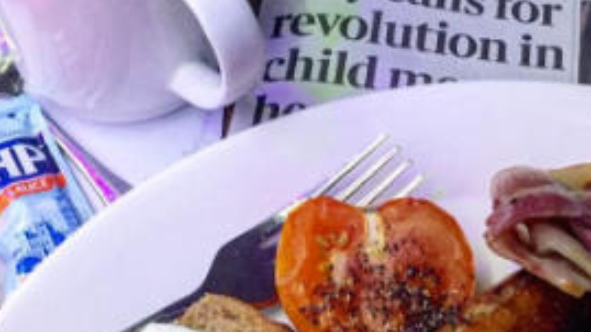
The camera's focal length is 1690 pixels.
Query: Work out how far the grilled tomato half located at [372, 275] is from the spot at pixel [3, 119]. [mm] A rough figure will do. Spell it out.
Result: one hundred fifty-two millimetres
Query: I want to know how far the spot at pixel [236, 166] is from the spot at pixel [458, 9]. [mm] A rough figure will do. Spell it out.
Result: one hundred twenty-three millimetres
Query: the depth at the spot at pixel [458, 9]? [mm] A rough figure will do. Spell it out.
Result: six hundred thirteen millimetres
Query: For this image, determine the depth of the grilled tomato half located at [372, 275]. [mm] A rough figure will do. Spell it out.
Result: five hundred thirteen millimetres
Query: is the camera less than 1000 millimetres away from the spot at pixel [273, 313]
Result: yes
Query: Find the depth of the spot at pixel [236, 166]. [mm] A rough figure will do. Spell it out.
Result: five hundred thirty-seven millimetres
